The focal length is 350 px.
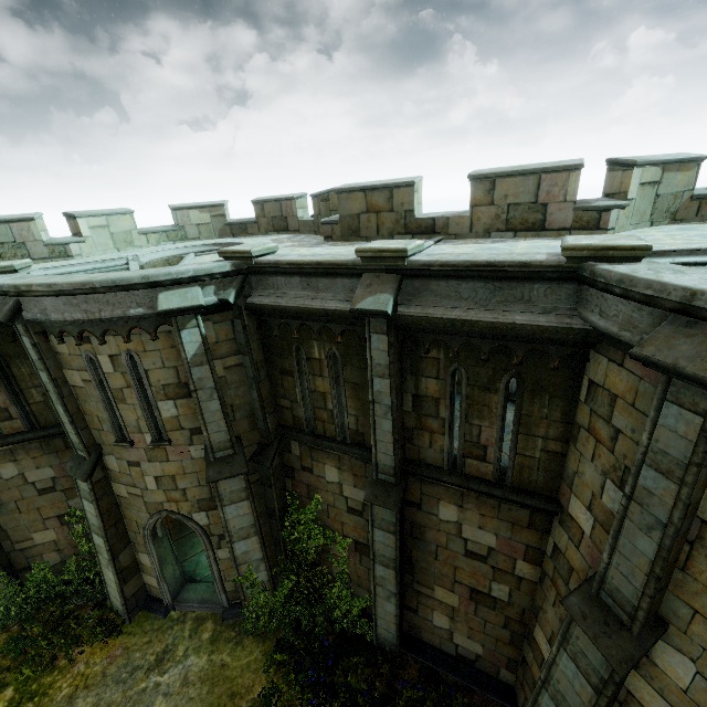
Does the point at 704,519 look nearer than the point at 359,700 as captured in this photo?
Yes

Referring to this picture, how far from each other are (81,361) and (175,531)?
8961mm

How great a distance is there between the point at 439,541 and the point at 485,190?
8364 millimetres

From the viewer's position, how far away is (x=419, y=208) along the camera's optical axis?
376 inches

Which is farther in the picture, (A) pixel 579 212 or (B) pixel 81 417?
(B) pixel 81 417

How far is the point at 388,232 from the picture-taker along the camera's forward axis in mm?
9844

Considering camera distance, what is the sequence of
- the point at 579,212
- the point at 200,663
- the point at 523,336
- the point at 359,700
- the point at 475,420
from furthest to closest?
the point at 200,663
the point at 359,700
the point at 579,212
the point at 475,420
the point at 523,336

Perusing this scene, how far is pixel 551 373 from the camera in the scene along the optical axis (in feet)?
19.3

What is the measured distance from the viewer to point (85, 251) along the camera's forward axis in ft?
41.3

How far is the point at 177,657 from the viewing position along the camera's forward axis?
33.0 feet

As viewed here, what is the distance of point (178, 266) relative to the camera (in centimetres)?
758

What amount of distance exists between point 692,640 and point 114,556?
12.9m

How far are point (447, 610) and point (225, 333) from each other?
8782mm

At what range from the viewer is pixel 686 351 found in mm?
3436

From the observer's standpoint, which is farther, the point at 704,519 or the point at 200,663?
the point at 200,663

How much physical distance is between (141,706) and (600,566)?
11.5 meters

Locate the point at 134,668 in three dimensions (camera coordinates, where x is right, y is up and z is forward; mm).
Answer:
(-6116, -8796, 9859)

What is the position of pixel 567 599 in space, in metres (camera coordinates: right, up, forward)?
(3.38, -3.89, 5.59)

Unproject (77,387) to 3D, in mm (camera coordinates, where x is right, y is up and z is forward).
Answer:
(-6816, -833, 8742)

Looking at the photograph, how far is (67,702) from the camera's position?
9.22 m

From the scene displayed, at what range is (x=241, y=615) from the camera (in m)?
10.8

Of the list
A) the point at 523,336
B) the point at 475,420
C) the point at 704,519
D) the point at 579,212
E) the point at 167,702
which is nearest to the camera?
the point at 704,519

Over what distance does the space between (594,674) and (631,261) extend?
606 cm
